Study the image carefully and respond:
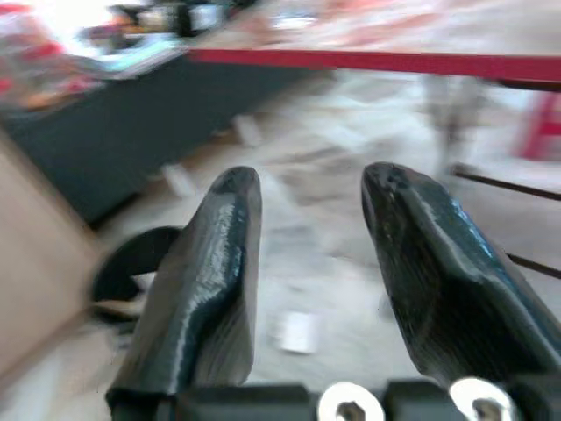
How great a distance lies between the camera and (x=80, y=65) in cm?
116.3

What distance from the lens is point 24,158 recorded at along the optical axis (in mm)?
963

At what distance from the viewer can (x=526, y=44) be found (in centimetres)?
26.3

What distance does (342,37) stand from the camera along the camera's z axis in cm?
36.6

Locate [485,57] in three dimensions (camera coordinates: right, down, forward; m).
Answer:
(0.157, -0.112, 0.271)

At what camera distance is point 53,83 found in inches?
40.19

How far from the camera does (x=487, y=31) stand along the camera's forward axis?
0.971ft

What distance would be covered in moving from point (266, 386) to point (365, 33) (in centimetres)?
37.2

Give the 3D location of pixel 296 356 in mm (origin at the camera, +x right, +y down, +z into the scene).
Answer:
(42, 377, 882)

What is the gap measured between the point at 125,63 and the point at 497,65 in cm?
100.8

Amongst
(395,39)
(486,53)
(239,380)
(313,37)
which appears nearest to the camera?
(239,380)

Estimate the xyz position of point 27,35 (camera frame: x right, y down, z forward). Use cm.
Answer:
(-67.8, -45.4, 96.3)

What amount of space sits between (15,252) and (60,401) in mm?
398

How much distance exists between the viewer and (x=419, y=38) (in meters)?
0.319

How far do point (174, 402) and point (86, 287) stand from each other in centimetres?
114.9

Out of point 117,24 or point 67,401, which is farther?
point 117,24

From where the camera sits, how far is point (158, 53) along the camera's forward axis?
1070 mm

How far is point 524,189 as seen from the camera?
894 millimetres

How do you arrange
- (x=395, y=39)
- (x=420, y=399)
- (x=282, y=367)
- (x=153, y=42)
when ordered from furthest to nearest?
(x=153, y=42) > (x=282, y=367) > (x=395, y=39) > (x=420, y=399)

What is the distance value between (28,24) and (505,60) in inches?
46.96

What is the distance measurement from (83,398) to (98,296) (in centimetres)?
27.9

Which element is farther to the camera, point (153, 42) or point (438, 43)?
point (153, 42)

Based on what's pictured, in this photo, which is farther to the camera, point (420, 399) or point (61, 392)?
point (61, 392)
